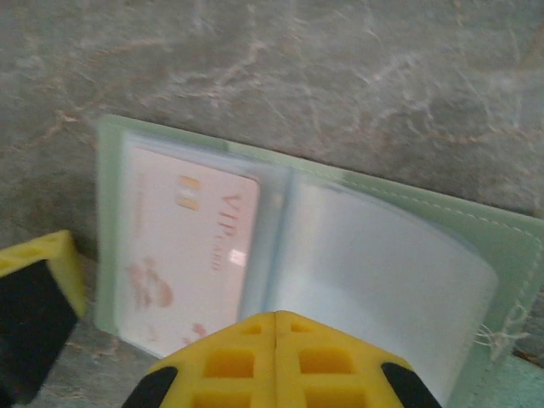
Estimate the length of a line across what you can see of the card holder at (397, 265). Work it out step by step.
Physical size ≈ 17.0 cm
Edges: (99, 227), (518, 320)
Apparent size = √((518 − 99)² + (320 − 227)²) = 429 px
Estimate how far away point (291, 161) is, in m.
0.115
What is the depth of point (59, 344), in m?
0.141
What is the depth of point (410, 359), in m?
0.109
